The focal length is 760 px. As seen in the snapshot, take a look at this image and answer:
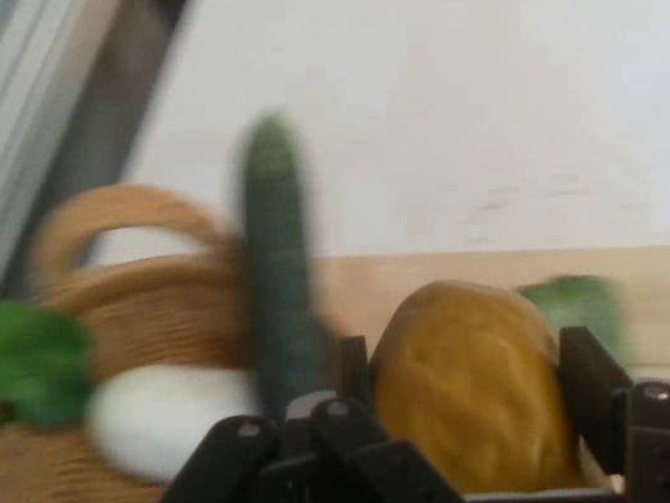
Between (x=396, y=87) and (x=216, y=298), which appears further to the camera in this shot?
(x=396, y=87)

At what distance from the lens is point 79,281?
0.439 m

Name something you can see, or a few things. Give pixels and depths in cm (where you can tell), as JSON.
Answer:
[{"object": "white radish", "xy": [162, 416], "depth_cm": 38.8}, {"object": "board", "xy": [668, 297], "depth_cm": 45.9}, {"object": "basket", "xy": [111, 283], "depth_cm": 43.8}, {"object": "yellow-orange vegetable", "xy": [470, 384]}, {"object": "cucumber", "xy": [277, 271]}, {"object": "green bell pepper", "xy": [572, 302], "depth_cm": 38.8}]

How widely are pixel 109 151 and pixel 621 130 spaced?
0.447 m

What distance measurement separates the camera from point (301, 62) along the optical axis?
606mm

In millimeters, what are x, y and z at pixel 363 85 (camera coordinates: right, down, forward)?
(22, -127, 584)

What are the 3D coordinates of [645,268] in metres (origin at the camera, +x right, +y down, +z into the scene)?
(0.188, 0.010, 0.469)

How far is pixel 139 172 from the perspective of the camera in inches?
23.07

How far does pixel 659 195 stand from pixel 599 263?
6.7 cm

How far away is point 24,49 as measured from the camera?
2.184ft

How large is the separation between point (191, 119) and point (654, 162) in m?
0.339

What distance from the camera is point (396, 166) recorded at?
1.785 feet

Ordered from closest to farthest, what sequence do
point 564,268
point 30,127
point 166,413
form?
point 166,413
point 564,268
point 30,127

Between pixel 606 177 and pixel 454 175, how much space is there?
99 mm

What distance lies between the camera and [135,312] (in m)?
0.447

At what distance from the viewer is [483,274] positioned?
0.487m

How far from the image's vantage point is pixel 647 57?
0.547 meters

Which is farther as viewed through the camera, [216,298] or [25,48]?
[25,48]
